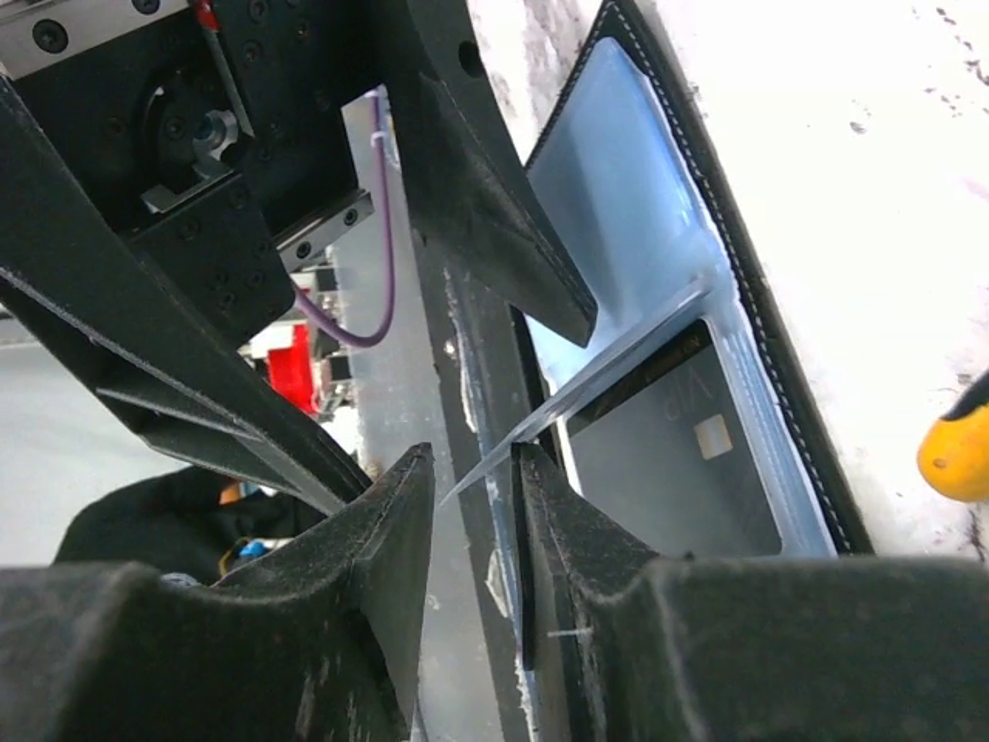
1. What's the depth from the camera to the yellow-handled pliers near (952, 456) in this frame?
roughly 8.5 centimetres
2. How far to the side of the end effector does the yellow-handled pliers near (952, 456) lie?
right by 7.0 centimetres
